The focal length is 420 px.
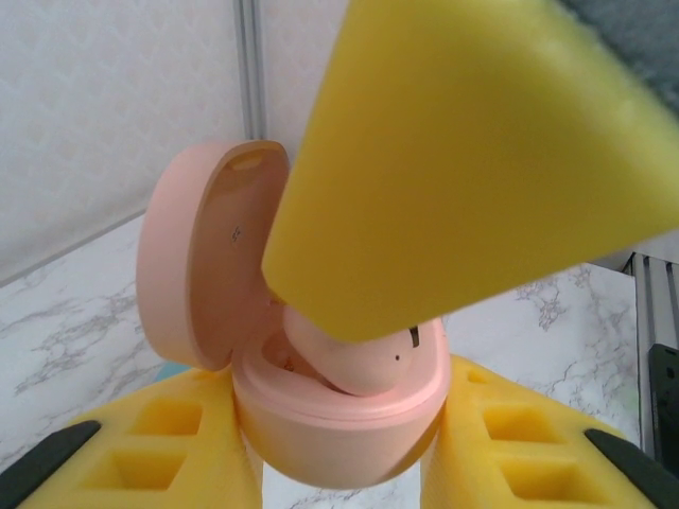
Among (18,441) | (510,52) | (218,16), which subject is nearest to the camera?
(510,52)

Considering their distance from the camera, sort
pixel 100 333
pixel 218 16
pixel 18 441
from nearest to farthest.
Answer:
pixel 18 441
pixel 100 333
pixel 218 16

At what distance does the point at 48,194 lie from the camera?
1.859ft

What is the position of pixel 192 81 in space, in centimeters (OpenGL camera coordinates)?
(-25.0, 30.1, -71.9)

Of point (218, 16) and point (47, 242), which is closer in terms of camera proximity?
point (47, 242)

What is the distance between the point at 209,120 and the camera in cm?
78.8

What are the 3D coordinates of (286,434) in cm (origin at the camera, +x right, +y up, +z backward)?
(-0.8, -2.7, -6.3)

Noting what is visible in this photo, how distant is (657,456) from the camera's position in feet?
1.237

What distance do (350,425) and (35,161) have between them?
0.636 metres

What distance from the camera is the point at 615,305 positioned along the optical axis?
0.544 metres

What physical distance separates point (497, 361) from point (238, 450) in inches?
17.57

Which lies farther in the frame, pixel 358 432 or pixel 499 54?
pixel 358 432

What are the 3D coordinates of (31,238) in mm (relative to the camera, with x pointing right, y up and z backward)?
(-420, 22, -567)

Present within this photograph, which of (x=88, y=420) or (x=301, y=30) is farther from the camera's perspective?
(x=301, y=30)

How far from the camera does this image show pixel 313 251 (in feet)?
0.142

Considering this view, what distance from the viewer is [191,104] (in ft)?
2.414

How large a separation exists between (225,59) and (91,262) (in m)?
0.444

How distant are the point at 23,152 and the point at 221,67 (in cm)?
37.6

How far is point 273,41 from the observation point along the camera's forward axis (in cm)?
78.6

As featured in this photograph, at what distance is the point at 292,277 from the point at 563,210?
0.027 meters

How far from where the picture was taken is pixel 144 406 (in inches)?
2.63

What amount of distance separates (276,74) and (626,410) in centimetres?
77.2

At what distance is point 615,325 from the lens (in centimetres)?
51.5
